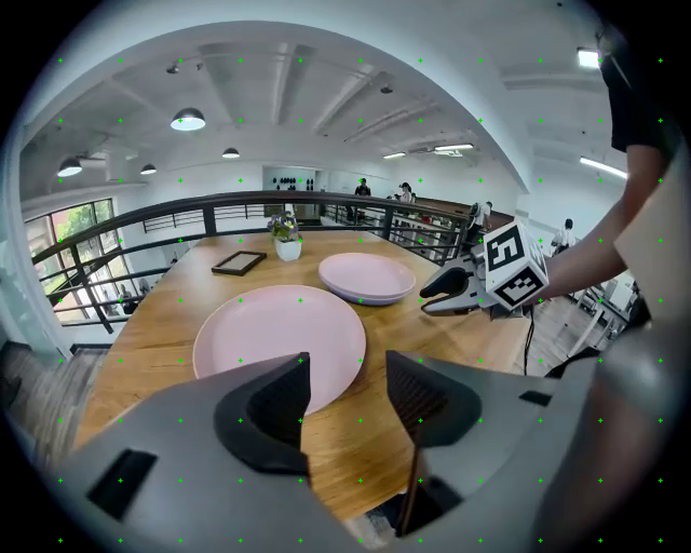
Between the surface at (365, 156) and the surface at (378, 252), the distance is 251.5 inches.
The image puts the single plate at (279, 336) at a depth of 9.5 inches.
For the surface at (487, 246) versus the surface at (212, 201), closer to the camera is the surface at (487, 246).
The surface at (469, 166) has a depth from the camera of 143.5 inches.
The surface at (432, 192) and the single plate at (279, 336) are 241.6 inches apart.
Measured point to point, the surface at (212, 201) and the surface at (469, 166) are 237.2 inches apart.
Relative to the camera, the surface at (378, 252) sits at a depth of 27.5 inches.
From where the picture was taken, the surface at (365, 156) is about 208.6 inches away.
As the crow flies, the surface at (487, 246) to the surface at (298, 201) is 38.4 inches.
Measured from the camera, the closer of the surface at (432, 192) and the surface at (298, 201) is the surface at (298, 201).
